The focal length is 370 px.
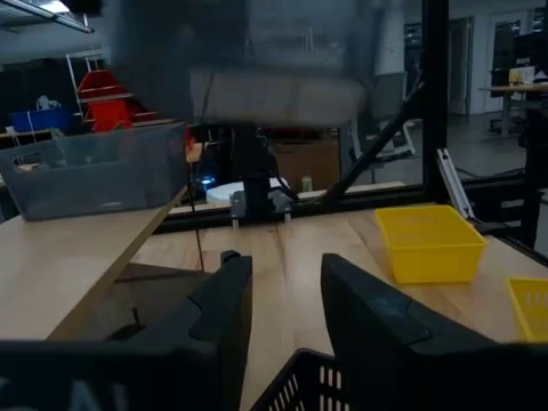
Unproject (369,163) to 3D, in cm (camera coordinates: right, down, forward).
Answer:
(20.2, -8.9, 79.9)

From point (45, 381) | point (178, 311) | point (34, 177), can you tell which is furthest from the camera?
point (34, 177)

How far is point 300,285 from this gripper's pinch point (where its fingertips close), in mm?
426

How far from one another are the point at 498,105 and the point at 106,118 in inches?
190.22

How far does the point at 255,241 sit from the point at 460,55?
16.488 ft

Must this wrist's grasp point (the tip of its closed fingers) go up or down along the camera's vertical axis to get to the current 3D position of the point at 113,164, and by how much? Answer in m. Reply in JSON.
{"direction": "up", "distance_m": 0.065}

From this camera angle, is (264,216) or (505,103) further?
(505,103)

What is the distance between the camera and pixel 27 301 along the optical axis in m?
0.232

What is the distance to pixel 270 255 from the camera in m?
0.633

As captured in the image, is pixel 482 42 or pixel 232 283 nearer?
pixel 232 283

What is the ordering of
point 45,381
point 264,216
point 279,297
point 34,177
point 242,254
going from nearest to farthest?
1. point 45,381
2. point 34,177
3. point 279,297
4. point 242,254
5. point 264,216

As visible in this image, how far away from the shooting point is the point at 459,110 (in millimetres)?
4855

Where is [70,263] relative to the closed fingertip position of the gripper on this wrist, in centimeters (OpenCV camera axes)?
(-17.0, 2.6, 17.9)

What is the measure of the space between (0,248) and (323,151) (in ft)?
8.399

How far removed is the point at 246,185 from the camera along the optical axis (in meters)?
0.779

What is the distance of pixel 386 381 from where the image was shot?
6.8cm

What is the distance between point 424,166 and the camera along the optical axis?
2.637 feet

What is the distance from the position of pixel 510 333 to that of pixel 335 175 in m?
2.414

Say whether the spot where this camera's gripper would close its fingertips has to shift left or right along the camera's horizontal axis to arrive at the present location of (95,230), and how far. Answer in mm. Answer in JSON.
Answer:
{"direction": "left", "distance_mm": 186}

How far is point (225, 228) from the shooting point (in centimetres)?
78.5

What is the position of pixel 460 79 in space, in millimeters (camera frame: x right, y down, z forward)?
(2359, -1597, 4766)

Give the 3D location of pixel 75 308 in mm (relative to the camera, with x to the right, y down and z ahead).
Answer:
(-122, 63, 220)

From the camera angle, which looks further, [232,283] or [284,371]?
[284,371]

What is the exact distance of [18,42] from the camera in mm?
4339

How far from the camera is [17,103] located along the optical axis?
14.734ft

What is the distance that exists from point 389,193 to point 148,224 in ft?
2.006

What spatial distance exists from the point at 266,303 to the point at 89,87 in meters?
5.136
